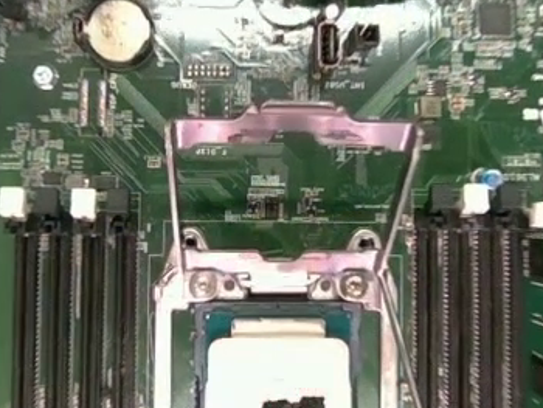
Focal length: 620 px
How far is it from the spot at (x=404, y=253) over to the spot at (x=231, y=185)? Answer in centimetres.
Close to 5.9 cm.
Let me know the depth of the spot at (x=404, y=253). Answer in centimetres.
Somewhere near 19.9 cm.
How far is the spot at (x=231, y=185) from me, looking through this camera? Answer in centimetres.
Looks like 19.6 cm.
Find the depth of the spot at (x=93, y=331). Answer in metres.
It's 0.190 m away.
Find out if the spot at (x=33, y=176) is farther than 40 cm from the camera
no
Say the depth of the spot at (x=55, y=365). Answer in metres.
Depth: 0.190 m.
